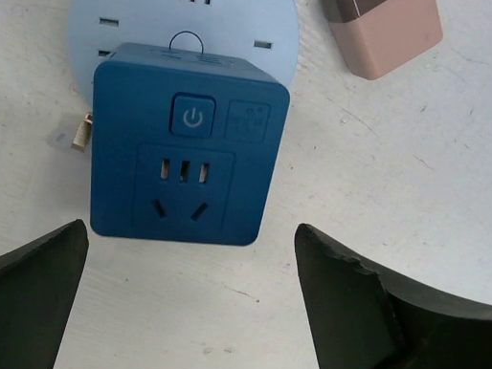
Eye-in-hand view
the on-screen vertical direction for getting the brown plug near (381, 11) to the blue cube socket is down
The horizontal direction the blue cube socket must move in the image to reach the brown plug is right.
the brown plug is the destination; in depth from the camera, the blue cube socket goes farther
